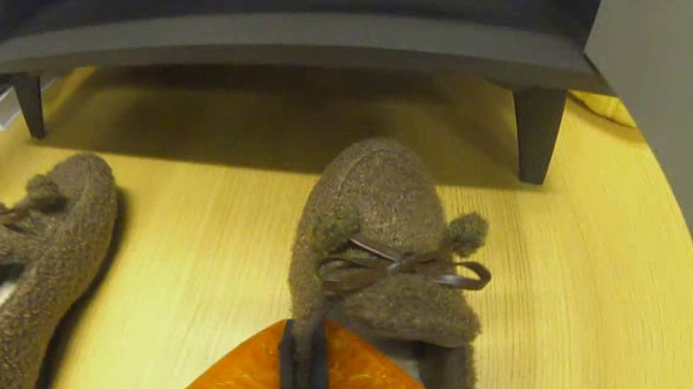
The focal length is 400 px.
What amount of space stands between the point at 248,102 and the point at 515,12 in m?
0.241

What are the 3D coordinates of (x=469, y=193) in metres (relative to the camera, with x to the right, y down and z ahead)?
(0.089, 0.001, 0.270)

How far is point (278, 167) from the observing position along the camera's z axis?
0.932 feet

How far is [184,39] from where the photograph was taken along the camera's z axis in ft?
0.599

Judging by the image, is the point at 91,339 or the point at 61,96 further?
the point at 61,96

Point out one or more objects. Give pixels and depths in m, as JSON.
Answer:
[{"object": "pale yellow wood floor", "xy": [204, 252], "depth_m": 0.237}]

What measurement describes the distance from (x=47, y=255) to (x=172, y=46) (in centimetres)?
15.0

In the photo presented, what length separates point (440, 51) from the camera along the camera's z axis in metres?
0.172

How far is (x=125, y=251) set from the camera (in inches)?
9.12

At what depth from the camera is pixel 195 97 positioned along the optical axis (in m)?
0.337

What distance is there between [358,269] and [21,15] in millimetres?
387

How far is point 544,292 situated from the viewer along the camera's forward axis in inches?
8.65

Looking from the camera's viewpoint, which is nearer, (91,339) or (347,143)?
(91,339)

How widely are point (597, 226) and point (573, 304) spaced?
78mm

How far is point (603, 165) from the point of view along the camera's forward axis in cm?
29.0

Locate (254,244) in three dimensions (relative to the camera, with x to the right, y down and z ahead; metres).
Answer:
(-0.059, 0.037, 0.242)

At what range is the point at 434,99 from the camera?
0.337m

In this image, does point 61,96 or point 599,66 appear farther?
point 61,96
